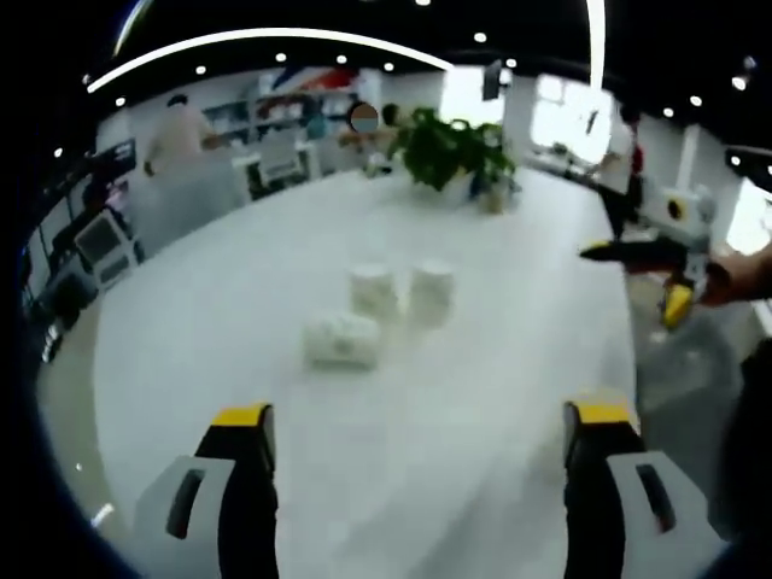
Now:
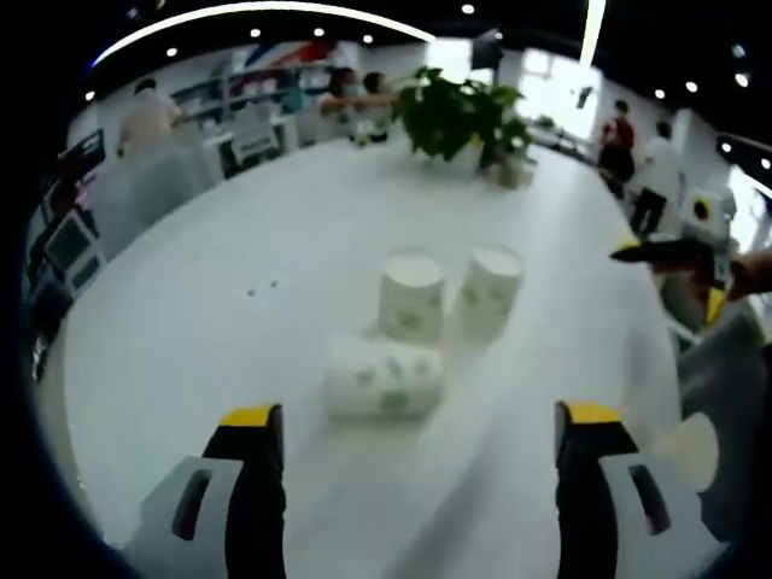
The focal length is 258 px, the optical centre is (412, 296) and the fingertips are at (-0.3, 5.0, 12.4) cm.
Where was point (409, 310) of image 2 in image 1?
[367, 296]
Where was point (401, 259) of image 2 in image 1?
[372, 264]
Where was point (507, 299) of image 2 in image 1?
[442, 292]
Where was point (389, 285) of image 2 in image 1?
[354, 278]
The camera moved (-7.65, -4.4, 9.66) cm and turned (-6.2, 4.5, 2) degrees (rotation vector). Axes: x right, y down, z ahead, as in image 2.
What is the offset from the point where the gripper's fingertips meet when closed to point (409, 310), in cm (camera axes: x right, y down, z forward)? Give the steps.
Same point in image 1: (367, 296)
Lens distortion: small
Corrected for the turn = (367, 296) rotated by (6.2, -4.5, -2) degrees = (345, 270)
Parallax in x = 345 - 409 = -64 px
Pixels from centre = 345 - 412 = -67 px
Depth = (focal length * move right - pixels from centre * move ahead) / parallax = (258 * (-7.65) - (-67) * 9.66) / (-64) = (-1973.7 - (-647.22)) / (-64) = -1326.48 / (-64) = 20.7 cm
Right of the camera = (x - centre x) * depth / focal length = (409 - 412) * 20.7 / 258 = -0.2 cm
Down from the camera = (y - centre y) * depth / focal length = (310 - 296) * 20.7 / 258 = 1.1 cm
From the fingertips = (right, down, depth) - fingertips = (-0.2, 1.1, 20.7) - (-0.3, 5.0, 12.4) = (0.1, -3.9, 8.3) cm
Between the fingers? no
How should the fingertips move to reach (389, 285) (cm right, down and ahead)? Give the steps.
Same point in image 1: (354, 278)
Lens distortion: small
Corrected for the turn = (354, 278) rotated by (6.2, -4.5, -2) degrees = (330, 251)
Parallax in x = 330 - 389 = -59 px
Pixels from centre = 330 - 412 = -82 px
Depth = (focal length * move right - pixels from centre * move ahead) / parallax = (258 * (-7.65) - (-82) * 9.66) / (-59) = (-1973.7 - (-792.12)) / (-59) = -1181.58 / (-59) = 20.0 cm
Right of the camera = (x - centre x) * depth / focal length = (389 - 412) * 20.0 / 258 = -1.8 cm
Down from the camera = (y - centre y) * depth / focal length = (285 - 296) * 20.0 / 258 = -0.9 cm
From the fingertips = (right, down, depth) - fingertips = (-1.8, -0.9, 20.0) - (-0.3, 5.0, 12.4) = (-1.5, -5.9, 7.6) cm
Between the fingers? no
